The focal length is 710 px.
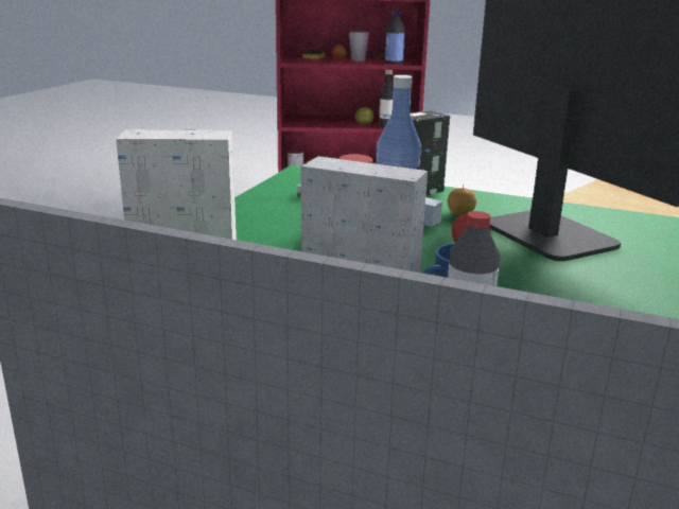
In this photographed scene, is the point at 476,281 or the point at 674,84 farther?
the point at 674,84

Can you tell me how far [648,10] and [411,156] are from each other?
425mm

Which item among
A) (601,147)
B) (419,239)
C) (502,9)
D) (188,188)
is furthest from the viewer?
(502,9)

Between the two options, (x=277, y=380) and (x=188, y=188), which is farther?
(x=188, y=188)

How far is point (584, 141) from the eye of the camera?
1.233 metres

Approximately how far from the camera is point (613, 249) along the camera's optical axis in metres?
1.285

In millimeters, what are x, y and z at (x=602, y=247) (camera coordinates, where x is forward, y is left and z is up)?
(1274, -474, 12)

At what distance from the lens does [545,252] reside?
4.096ft

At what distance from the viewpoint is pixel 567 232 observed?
4.397ft

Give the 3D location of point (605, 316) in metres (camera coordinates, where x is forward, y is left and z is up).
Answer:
(0.643, -0.242, -0.057)

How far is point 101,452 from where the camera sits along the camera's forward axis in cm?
98.6

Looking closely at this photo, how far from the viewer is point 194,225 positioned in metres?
1.133

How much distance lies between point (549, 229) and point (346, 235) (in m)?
0.477

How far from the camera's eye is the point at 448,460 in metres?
0.767

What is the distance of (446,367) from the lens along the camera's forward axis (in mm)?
726

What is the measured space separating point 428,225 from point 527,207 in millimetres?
261

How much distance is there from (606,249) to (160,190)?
0.786m
